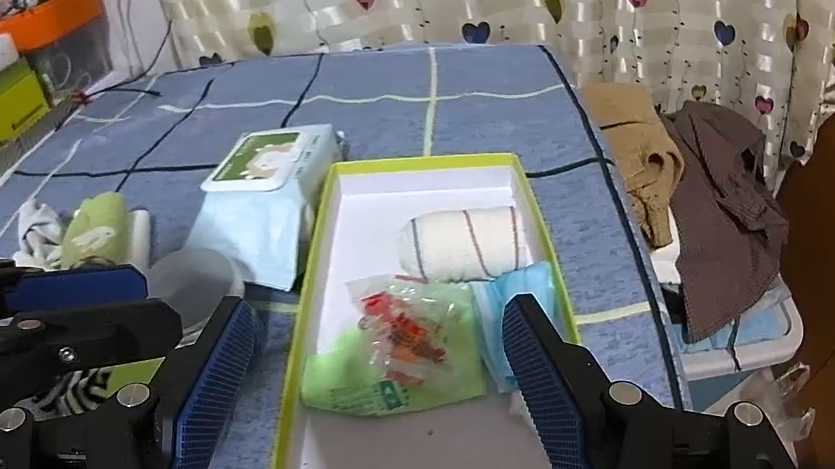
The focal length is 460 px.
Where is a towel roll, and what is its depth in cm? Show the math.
Pixel: (461, 246)
Edge pixels: (396, 250), (525, 240)
Size in pixels = √((525 − 396)² + (250 − 240)²) = 129 px
Physical size ≈ 8.0 cm
Depth = focal length × physical size / size in pixels = 460 × 8.0 / 129 = 28.5 cm
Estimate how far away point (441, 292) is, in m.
0.263
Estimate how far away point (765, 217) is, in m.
0.559
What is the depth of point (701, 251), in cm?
55.5
